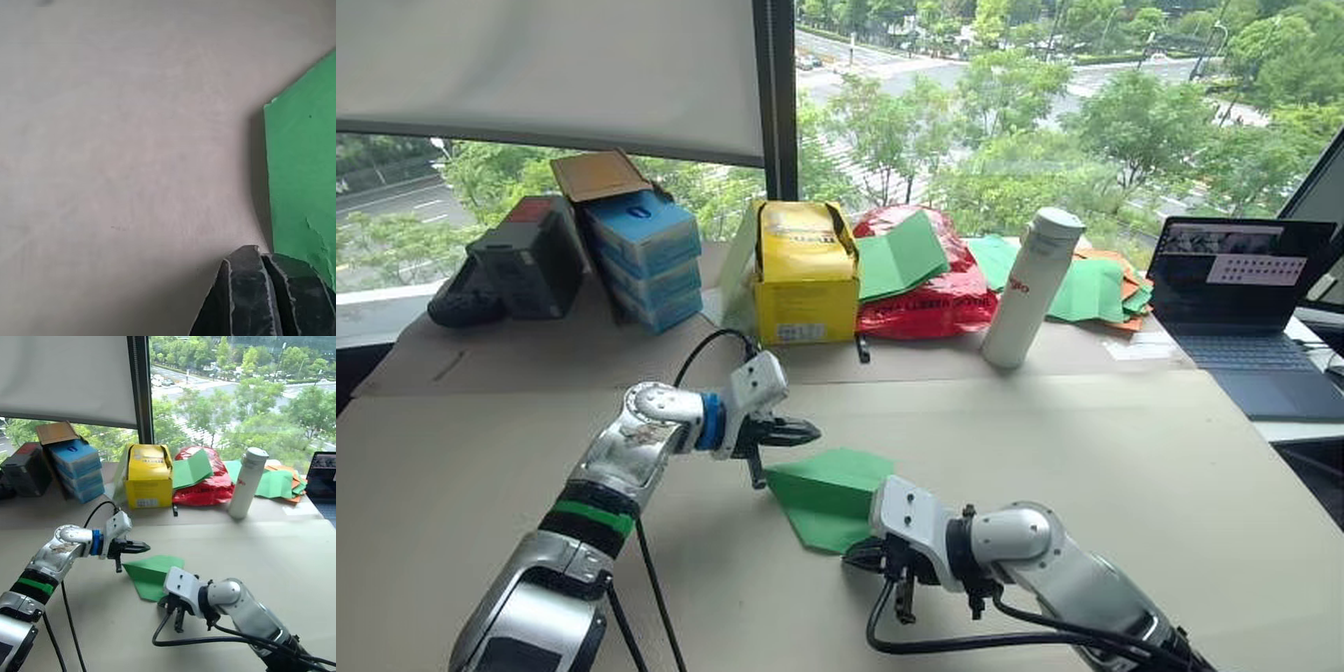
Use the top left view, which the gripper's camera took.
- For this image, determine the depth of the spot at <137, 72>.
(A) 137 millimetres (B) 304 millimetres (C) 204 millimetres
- (A) 137 millimetres
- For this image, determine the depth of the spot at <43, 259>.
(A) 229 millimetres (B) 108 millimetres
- (B) 108 millimetres
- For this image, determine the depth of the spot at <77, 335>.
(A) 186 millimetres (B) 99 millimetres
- (B) 99 millimetres
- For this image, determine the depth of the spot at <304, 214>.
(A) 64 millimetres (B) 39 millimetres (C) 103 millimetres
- (C) 103 millimetres
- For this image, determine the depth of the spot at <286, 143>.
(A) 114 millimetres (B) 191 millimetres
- (A) 114 millimetres
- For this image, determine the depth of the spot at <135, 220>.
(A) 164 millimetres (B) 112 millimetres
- (B) 112 millimetres
